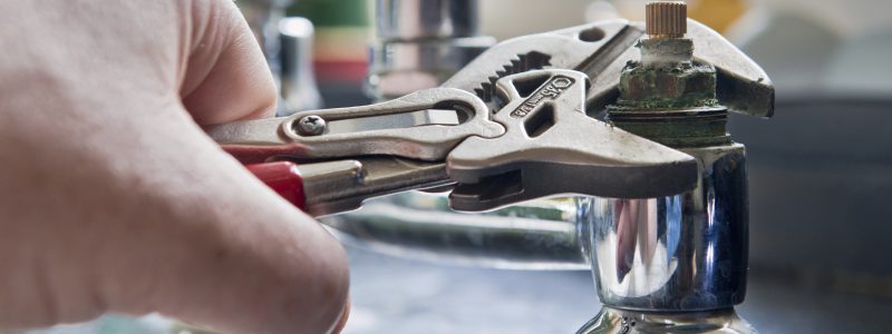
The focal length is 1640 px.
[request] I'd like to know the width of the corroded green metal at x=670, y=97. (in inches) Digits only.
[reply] 1.0
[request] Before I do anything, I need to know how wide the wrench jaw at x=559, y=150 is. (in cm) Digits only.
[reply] 2.4
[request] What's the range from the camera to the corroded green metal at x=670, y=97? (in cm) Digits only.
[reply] 34.5
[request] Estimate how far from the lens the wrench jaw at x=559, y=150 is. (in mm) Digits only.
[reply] 321
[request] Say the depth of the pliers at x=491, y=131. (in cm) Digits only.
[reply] 33.7
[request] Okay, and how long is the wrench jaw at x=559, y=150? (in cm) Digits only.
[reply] 4.7
